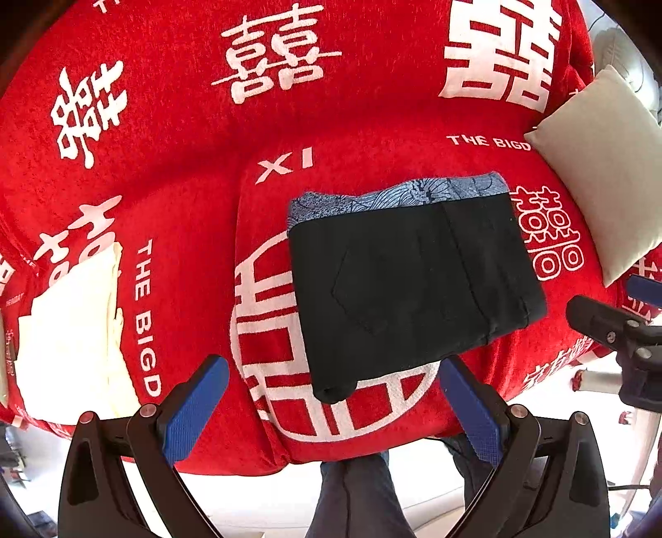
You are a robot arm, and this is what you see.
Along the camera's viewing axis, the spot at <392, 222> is 25 centimetres out.
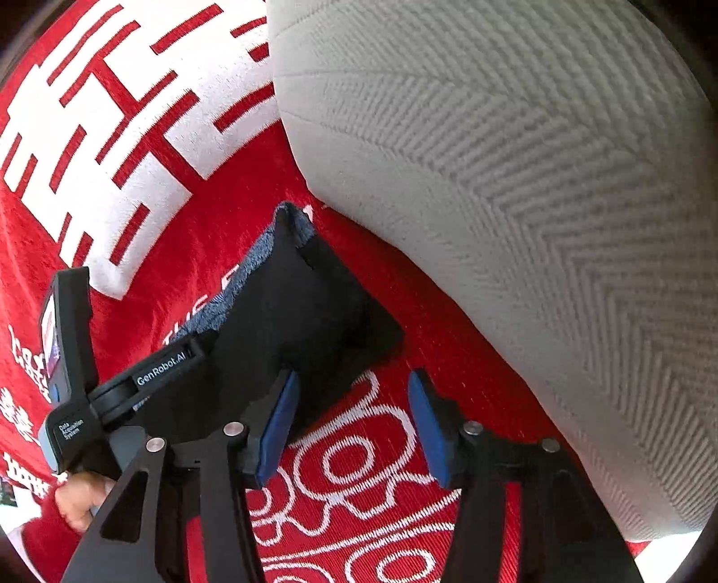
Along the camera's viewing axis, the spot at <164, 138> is 18 centimetres out.
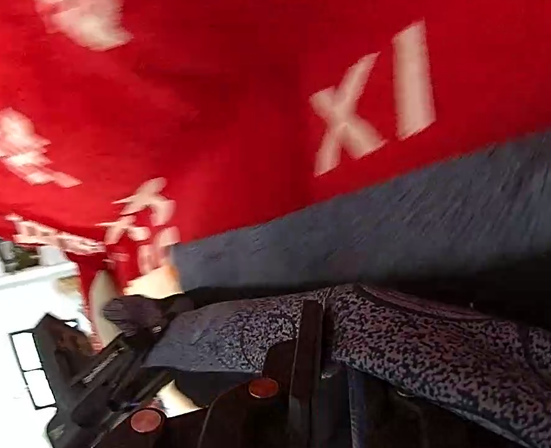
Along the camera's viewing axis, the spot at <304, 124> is 23 centimetres out.
